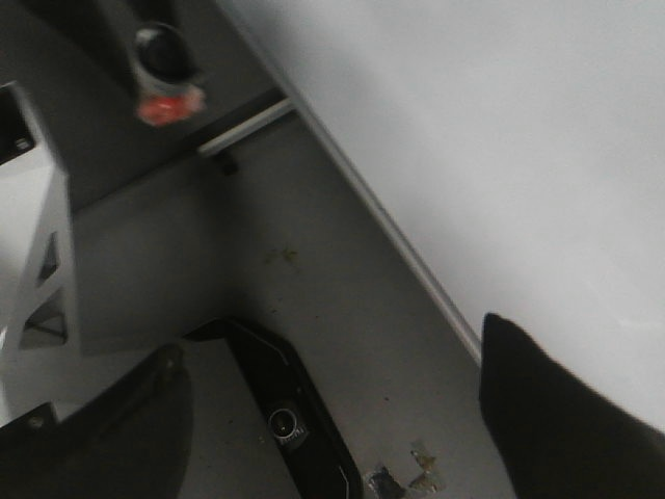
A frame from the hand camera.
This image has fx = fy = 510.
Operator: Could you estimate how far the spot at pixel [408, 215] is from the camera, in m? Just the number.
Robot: 0.469
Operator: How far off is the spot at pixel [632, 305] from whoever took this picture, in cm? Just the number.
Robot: 32.4
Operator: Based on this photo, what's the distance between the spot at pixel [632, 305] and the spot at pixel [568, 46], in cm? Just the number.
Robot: 16.6
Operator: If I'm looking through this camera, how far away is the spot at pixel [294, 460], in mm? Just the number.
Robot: 876
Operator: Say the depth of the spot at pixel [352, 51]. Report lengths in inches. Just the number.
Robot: 18.7
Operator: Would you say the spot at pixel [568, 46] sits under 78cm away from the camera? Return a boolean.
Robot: true
